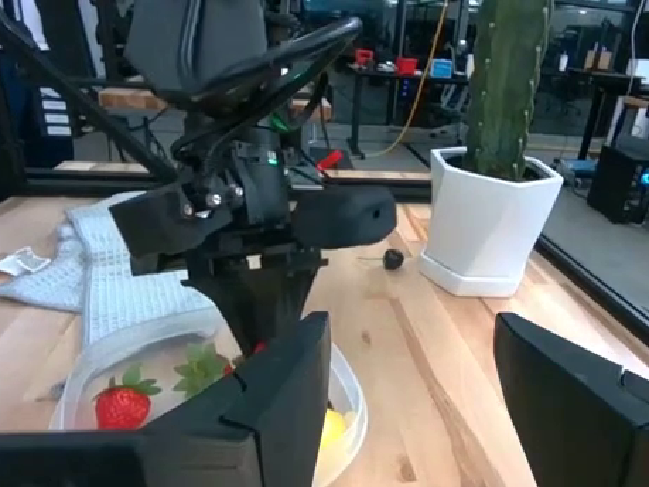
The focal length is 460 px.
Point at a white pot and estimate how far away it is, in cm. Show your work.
Position in the image: (491, 211)
Endpoints: (431, 218), (541, 230)
Size in the image = sqrt((541 - 431)**2 + (230 - 218)**2) = 111 px
Physical size ~ 11.2 cm
Depth = focal length * physical size / size in the image = 460 * 11.2 / 111 = 46.4 cm
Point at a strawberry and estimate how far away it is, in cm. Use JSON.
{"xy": [123, 401], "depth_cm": 28.2}
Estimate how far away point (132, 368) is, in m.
0.321
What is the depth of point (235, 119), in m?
0.235
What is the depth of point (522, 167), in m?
0.464
